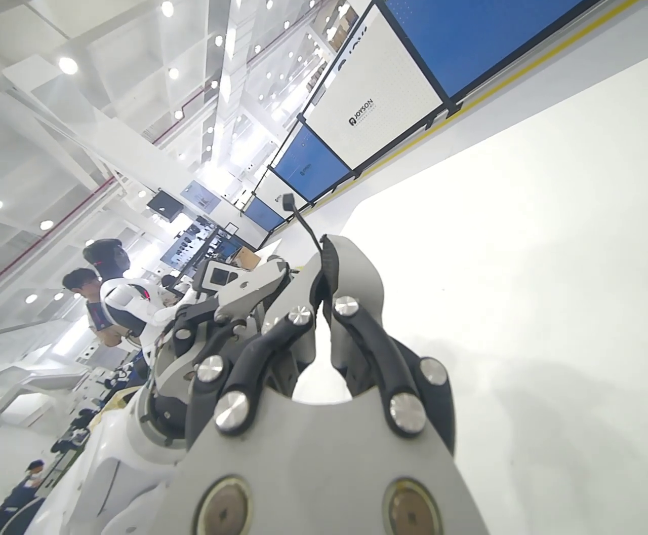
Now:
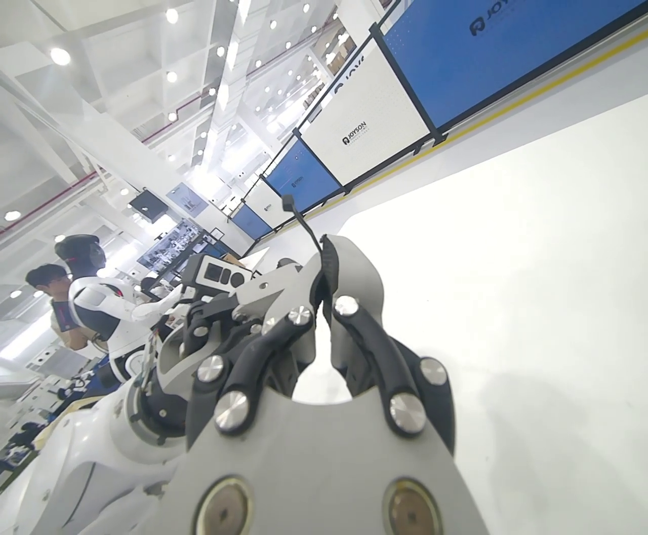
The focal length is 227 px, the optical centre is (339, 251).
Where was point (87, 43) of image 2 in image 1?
[91, 48]
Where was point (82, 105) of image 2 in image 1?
[94, 112]
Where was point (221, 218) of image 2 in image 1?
[234, 212]
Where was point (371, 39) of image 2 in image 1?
[373, 6]
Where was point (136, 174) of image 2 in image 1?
[150, 176]
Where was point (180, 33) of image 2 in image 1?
[178, 26]
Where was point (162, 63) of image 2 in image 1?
[163, 60]
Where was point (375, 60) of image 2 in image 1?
[378, 28]
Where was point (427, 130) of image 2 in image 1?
[439, 101]
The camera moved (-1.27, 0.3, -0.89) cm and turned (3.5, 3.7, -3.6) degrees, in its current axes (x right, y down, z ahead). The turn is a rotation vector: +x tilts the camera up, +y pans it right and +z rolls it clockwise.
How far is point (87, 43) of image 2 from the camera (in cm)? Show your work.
Same point in image 1: (91, 48)
Lens distortion: too large to triangulate
Depth ≈ 270.6 cm
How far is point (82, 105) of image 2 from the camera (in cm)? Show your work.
Same point in image 1: (94, 112)
Lens distortion: small
Without the rotation = (94, 112) rotated by (-3.5, -3.7, 3.6) degrees = (80, 105)
Shift in x = 80 - 82 = -2 px, too small to triangulate
Depth ≈ 299.0 cm
